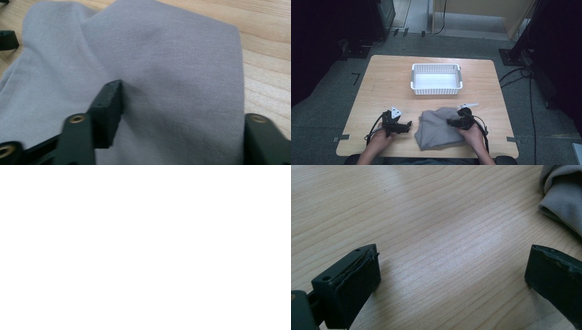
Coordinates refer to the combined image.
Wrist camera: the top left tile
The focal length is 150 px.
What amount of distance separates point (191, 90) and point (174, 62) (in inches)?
0.73

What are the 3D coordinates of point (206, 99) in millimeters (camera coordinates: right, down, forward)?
(30, 8, 72)

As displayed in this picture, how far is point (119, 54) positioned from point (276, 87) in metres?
0.107

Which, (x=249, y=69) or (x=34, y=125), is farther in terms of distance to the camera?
(x=34, y=125)

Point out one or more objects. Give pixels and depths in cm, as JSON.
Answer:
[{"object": "grey cloth", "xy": [154, 62], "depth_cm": 9.0}]

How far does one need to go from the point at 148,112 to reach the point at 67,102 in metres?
0.083

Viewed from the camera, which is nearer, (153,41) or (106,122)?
(106,122)

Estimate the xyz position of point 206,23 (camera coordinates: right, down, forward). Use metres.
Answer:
(0.037, -0.036, 0.091)

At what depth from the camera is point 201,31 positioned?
89 millimetres

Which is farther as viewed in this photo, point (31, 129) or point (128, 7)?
point (31, 129)

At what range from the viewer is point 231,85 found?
7.1 centimetres

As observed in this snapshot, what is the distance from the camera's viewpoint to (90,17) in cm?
14.7

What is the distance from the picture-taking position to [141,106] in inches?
3.60

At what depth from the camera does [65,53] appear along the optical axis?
15.1 cm

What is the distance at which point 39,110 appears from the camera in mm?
142

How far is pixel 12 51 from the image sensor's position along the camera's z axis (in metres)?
0.195

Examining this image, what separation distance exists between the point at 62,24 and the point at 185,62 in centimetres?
14.9

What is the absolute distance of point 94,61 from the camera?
0.422 feet
